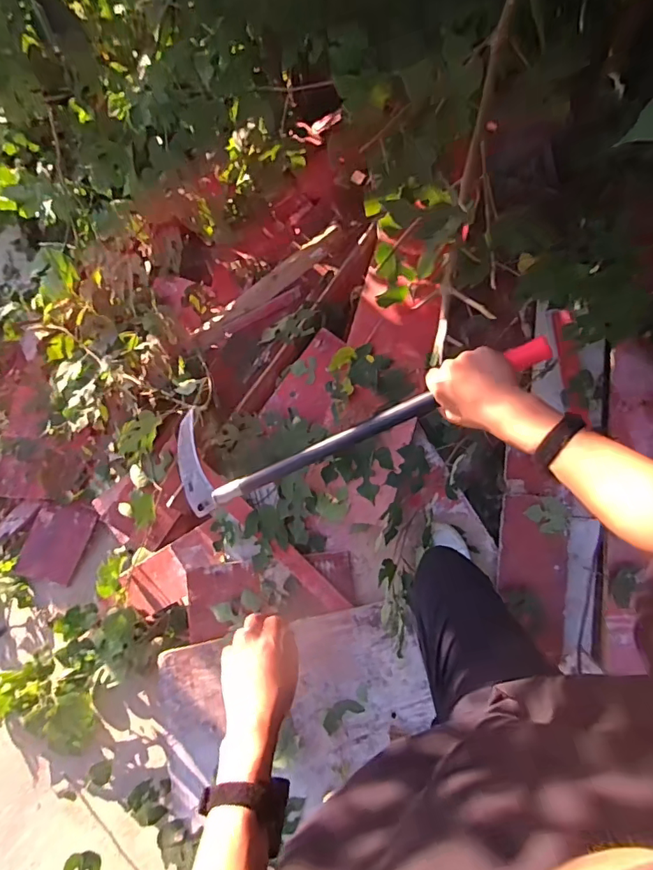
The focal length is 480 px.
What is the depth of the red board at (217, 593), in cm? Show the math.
Edges: (220, 562), (220, 637)
True size ≈ 21.8 cm
Size in the image = 637 − 562 = 75 px
Distance = focal length × true size ÷ size in the image = 480 × 21.8 ÷ 75 = 139.5 cm
